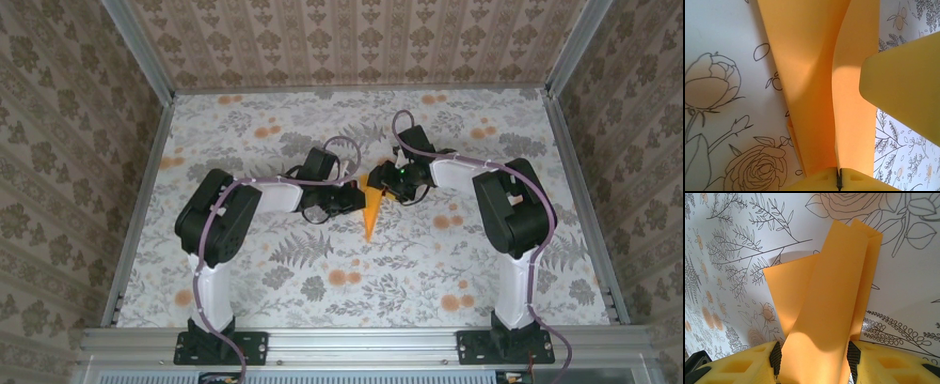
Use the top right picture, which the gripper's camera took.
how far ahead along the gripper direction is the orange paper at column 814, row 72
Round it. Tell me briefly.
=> 2 cm forward.
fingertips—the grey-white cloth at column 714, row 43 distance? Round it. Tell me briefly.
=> roughly 8 cm
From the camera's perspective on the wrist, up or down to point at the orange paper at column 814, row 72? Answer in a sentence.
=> Camera frame says up.
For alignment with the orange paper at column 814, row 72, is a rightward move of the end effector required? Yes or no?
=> no
